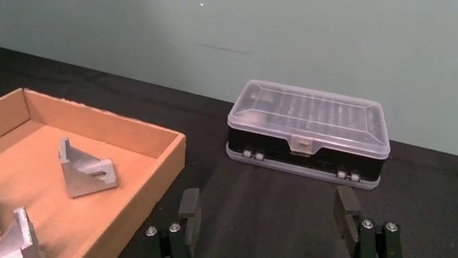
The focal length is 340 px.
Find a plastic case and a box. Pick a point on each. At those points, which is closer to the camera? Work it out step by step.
Plastic case: pixel (320, 135), depth ≈ 31.3 cm
Box: pixel (19, 129), depth ≈ 35.8 cm
Depths: 31.3 < 35.8
Answer: plastic case
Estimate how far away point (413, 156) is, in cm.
36.6
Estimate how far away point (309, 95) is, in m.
0.374
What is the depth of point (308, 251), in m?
0.257
